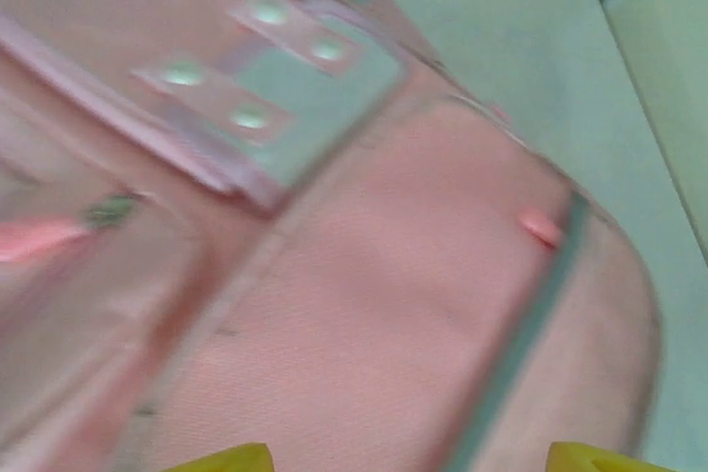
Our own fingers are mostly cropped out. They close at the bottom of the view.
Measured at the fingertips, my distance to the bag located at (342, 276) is 10 centimeters.
